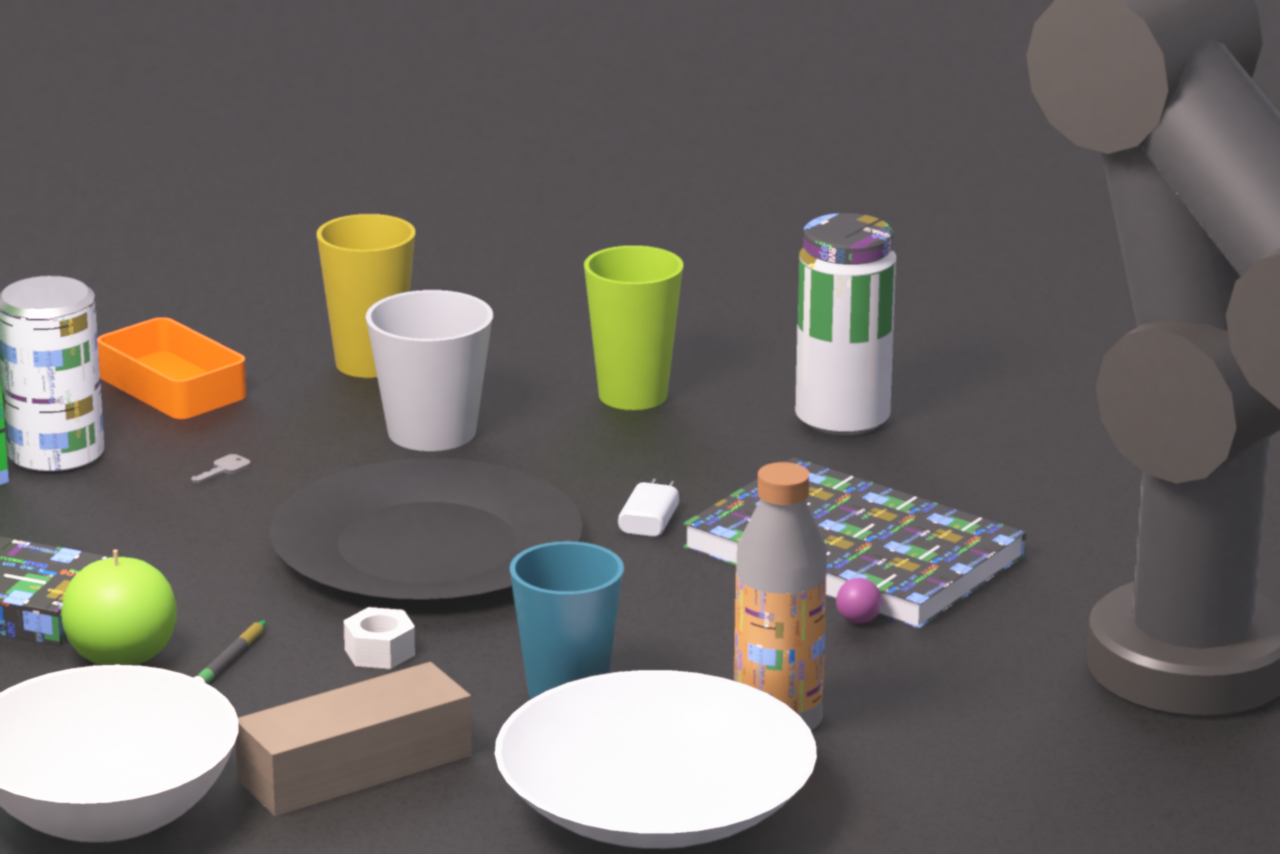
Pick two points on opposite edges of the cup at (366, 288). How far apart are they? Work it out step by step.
Actual span ≈ 11.8 cm
Endpoints: (366, 214), (366, 376)
Span in pixels = 376 - 214 = 162 px
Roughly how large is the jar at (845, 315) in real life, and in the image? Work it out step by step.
Actual span ≈ 15.4 cm
Endpoints: (843, 434), (848, 213)
Span in pixels = √((848 - 843)² + (434 - 213)²) = 221 px
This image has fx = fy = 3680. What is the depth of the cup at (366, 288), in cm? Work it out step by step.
Depth = focal length × actual span / span in pixels = 3680 × 11.8 / 162 = 268.0 cm
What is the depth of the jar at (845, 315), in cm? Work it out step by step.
Depth = focal length × actual span / span in pixels = 3680 × 15.4 / 221 = 256.4 cm
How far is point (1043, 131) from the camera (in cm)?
312.2
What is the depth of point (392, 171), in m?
3.031
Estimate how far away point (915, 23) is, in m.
3.374
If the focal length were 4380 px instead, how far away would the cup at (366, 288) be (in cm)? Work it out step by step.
Depth = focal length × actual span / span in pixels = 4380 × 11.8 / 162 = 319.0 cm
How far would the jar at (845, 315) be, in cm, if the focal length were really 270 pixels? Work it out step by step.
Depth = focal length × actual span / span in pixels = 270 × 15.4 / 221 = 18.8 cm
